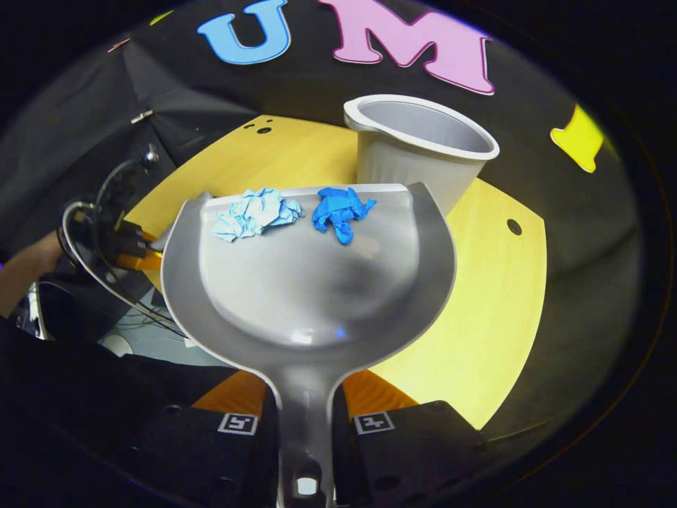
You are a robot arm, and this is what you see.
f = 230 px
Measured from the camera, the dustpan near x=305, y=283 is 16.8 cm away.
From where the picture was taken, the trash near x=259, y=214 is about 17.7 cm away.
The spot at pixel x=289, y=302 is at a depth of 16.1 cm.
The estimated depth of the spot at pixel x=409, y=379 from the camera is 25.5 cm.
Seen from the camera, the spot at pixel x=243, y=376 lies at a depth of 10.1 cm.
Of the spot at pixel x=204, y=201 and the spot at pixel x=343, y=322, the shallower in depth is the spot at pixel x=343, y=322.
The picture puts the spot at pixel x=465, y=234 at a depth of 36.2 cm.
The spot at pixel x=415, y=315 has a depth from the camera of 14.0 cm.
